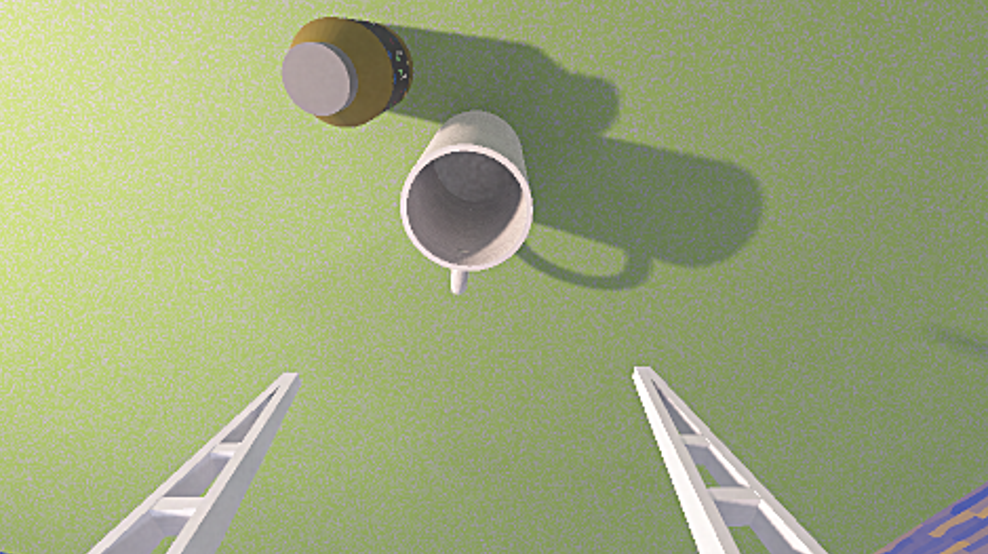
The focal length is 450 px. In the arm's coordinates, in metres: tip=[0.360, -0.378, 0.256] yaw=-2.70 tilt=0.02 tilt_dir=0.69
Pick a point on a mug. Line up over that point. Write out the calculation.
Mug: pixel (468, 196)
Where the gripper would land: (485, 180)
Gap right in the picture: about -0.013 m
Gap up in the picture: about -0.011 m
Picture right, in the arm's axes = (cos(yaw), sin(yaw)) = (cos(-2.70), sin(-2.70)) = (-0.904, -0.427)
Picture up, in the arm's axes = (-sin(yaw), cos(yaw)) = (0.427, -0.904)
Move = gap right * picture right + gap up * picture up = -0.013 * (-0.904, -0.427) + (-0.011) * (0.427, -0.904) = (0.007, 0.015) m
New position = tip + move = (0.360, -0.378) + (0.007, 0.015) = (0.367, -0.363) m
Length of the move = sqrt(0.007^2 + 0.015^2) = 0.017 m
Lined up to begin with (within 0.02 m)? 0.017 < 0.02, so yes
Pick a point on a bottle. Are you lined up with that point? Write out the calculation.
Bottle: pixel (346, 70)
Where the gripper would land: (485, 180)
Gap right in the picture: about -0.057 m
Gap up in the picture: about 0.078 m
Picture right, in the arm's axes = (cos(yaw), sin(yaw)) = (cos(-2.70), sin(-2.70)) = (-0.904, -0.427)
Picture up, in the arm's axes = (-sin(yaw), cos(yaw)) = (0.427, -0.904)
Move = gap right * picture right + gap up * picture up = -0.057 * (-0.904, -0.427) + 0.078 * (0.427, -0.904) = (0.085, -0.046) m
New position = tip + move = (0.360, -0.378) + (0.085, -0.046) = (0.445, -0.424) m
Length of the move = sqrt(0.085^2 + (-0.046)^2) = 0.097 m
Lined up (within 0.02 m)? 0.097 >= 0.02, so no
